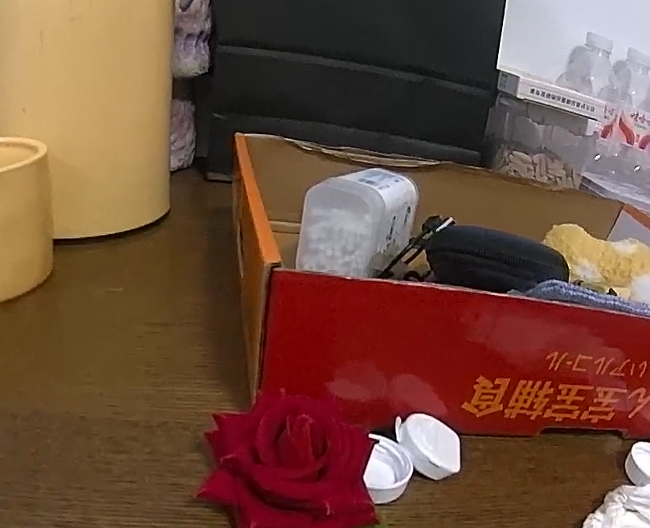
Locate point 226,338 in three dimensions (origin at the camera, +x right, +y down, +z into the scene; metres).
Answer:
(-0.049, 0.037, 0.295)

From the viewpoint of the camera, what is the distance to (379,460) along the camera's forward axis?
0.218 m

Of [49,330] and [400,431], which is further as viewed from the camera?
[49,330]

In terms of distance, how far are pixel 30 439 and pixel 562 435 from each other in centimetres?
24.0

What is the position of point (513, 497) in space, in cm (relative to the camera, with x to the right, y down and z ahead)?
(7.9, 8.9, 22.1)

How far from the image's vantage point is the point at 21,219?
0.293m

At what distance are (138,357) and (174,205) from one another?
0.224 meters

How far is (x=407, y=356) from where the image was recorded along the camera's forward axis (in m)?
0.224

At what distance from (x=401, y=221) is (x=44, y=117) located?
0.231 metres

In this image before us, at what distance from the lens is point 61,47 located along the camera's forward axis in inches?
13.03

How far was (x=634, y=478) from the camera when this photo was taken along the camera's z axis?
0.241m

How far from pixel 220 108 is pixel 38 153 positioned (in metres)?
0.244

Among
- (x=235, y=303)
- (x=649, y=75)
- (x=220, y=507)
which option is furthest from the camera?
(x=649, y=75)

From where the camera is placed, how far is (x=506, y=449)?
0.249 meters

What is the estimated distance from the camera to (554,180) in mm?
580

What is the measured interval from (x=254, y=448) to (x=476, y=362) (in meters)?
0.099

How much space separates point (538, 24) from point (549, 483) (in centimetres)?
57.9

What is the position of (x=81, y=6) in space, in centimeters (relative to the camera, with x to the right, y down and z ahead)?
(-13.9, -16.9, 32.6)

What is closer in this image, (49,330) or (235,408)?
(235,408)

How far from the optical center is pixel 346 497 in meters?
0.177

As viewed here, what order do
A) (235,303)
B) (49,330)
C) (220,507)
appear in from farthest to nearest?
1. (235,303)
2. (49,330)
3. (220,507)

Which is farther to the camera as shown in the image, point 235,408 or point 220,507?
point 235,408

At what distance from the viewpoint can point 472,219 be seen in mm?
459
